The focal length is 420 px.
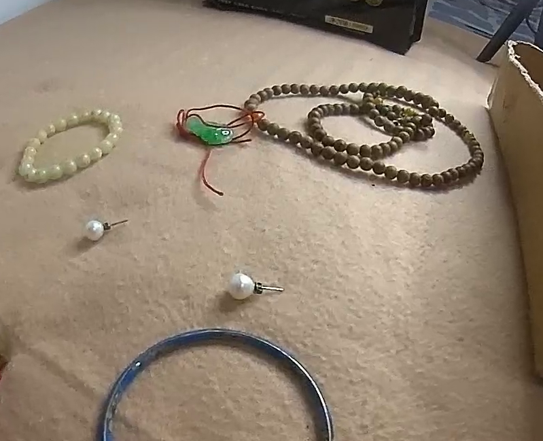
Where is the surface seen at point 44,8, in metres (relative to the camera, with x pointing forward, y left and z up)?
(0.462, 0.293, 0.315)

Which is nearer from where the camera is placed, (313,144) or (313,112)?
(313,144)

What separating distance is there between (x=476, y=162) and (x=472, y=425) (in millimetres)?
155

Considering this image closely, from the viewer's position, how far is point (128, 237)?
16.3 cm

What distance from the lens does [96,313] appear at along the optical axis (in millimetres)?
136

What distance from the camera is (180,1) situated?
1.452 feet

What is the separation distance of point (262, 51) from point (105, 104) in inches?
5.31

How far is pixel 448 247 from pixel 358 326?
64 millimetres

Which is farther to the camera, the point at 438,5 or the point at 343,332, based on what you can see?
the point at 438,5

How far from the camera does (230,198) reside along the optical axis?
18.2 cm

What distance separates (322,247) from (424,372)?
2.46 inches

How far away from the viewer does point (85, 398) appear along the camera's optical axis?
11.3 centimetres

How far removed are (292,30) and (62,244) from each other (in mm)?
306

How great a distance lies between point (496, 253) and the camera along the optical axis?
17.4 cm

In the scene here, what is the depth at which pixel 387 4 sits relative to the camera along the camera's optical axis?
13.55 inches

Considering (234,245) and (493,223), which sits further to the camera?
(493,223)

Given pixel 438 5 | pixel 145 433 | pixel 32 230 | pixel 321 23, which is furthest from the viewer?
pixel 438 5

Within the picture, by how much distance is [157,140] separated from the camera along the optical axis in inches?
8.45

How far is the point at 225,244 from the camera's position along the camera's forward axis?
16.2 centimetres

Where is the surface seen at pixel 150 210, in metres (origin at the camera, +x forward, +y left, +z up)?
(0.175, 0.051, 0.006)

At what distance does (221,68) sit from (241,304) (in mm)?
203

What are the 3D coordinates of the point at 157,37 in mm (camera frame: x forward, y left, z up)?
(340, 96, 169)

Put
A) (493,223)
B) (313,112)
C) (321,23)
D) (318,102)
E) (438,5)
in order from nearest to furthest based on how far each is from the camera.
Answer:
(493,223) → (313,112) → (318,102) → (321,23) → (438,5)
